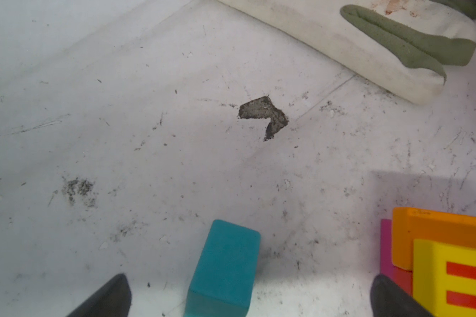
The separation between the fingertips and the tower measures 9cm.
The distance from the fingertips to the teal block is 3cm.
